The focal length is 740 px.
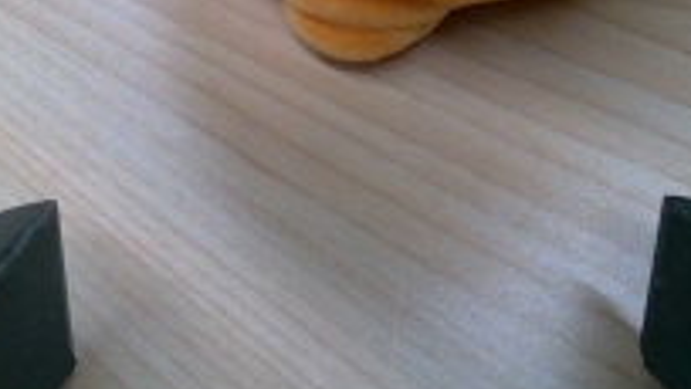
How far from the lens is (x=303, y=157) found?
0.119m

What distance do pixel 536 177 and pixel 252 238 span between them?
1.83 inches

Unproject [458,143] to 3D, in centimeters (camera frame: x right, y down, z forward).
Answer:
(1.8, -0.8, 12.2)

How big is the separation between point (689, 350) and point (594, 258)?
2.9 centimetres

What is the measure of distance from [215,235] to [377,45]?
0.131 ft

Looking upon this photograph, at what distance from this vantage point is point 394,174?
0.390ft

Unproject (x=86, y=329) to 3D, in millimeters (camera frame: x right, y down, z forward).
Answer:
(-38, 20, 104)

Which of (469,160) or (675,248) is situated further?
(469,160)

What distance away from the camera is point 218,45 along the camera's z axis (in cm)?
12.9

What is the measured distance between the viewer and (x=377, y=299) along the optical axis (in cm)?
10.9

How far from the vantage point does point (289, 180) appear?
11.7 centimetres

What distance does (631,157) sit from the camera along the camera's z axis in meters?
0.123

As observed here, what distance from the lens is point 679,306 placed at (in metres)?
0.088

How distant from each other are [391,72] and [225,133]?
31mm

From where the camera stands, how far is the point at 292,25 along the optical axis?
0.408 feet

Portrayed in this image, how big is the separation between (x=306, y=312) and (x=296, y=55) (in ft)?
0.154

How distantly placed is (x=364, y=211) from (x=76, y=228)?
0.045 meters

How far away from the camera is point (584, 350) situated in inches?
4.24

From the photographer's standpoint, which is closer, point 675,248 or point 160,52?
point 675,248

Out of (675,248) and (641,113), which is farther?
(641,113)

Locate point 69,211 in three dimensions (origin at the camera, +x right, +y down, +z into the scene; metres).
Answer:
(-0.043, 0.003, 0.112)
